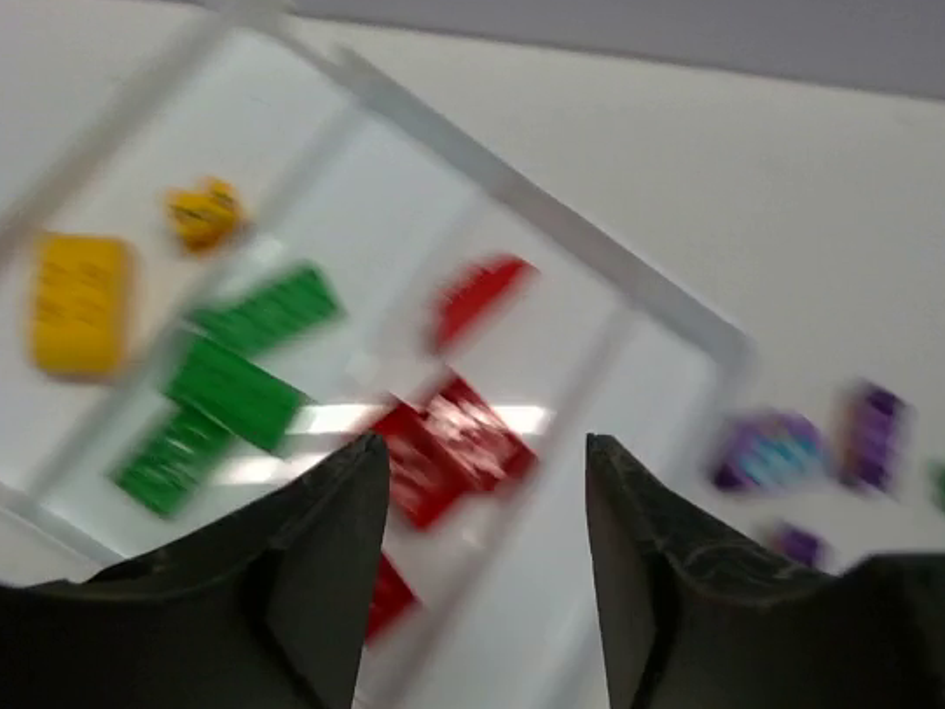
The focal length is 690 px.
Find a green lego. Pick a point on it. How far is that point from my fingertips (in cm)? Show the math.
Where the fingertips would meet: pixel (484, 448), depth ≈ 14.9 cm
Green lego: pixel (186, 444), depth ≈ 30.8 cm
Forward = object depth − fingertip depth = 30.8 − 14.9 = 15.9 cm
Right of the fingertips ≈ -14.0 cm
Down from the fingertips ≈ 1.6 cm
Straight-line distance = √(forward² + right² + down²) = √(15.9² + (-14.0)² + 1.6²) = 21.2 cm
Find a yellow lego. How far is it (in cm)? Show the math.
Pixel: (205, 215)
Opposite edges: (173, 226), (238, 204)
Size in the image = √((238 − 173)² + (226 − 204)²) = 69 px
Physical size ≈ 3.0 cm
Distance = focal length × physical size / size in the image = 690 × 3.0 / 69 = 30.0 cm
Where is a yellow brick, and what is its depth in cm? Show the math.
Pixel: (77, 330)
Opposite edges: (75, 375), (87, 236)
Size in the image = √((87 − 75)² + (375 − 236)²) = 140 px
Physical size ≈ 6.1 cm
Distance = focal length × physical size / size in the image = 690 × 6.1 / 140 = 30.1 cm
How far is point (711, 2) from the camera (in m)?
0.411
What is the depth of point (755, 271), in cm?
44.6
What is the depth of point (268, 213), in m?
0.355
